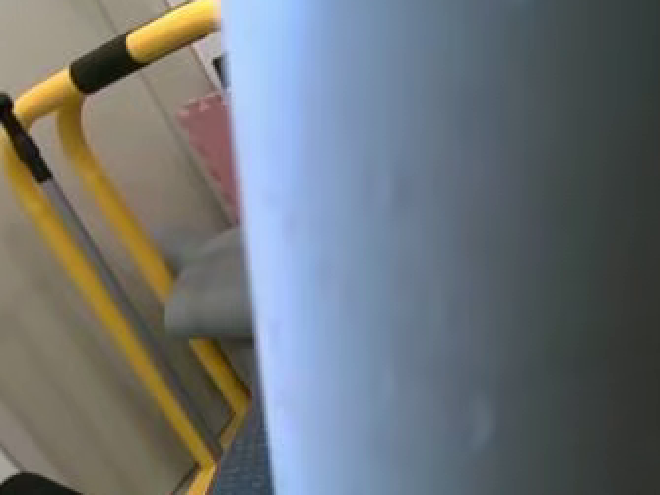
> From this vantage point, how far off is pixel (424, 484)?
about 5.6 centimetres
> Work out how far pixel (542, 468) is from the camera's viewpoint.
about 5.3 centimetres
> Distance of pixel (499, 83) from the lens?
about 4.5 centimetres
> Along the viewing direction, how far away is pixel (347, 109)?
about 4.9 centimetres
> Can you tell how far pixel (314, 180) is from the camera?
about 5.3 centimetres
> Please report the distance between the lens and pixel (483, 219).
about 4.8 centimetres
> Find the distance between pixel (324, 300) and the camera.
about 5.6 centimetres
